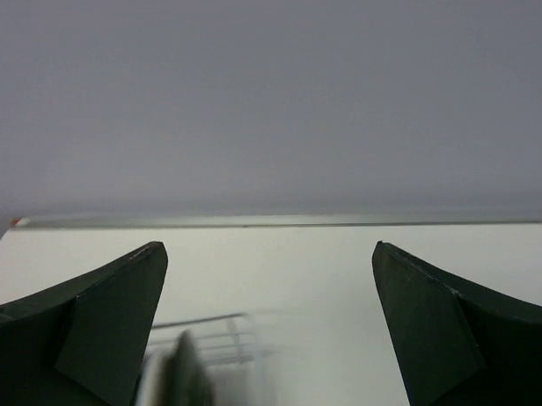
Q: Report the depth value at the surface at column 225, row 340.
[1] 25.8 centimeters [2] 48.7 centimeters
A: [2]
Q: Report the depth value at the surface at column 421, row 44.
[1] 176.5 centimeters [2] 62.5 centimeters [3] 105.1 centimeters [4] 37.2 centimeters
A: [4]
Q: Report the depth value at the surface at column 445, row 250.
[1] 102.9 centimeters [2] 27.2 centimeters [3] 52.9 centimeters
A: [3]
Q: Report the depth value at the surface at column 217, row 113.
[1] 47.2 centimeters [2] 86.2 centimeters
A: [1]
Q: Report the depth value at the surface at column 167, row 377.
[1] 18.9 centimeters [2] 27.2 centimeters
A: [2]
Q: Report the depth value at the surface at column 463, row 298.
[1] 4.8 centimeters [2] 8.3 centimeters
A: [2]
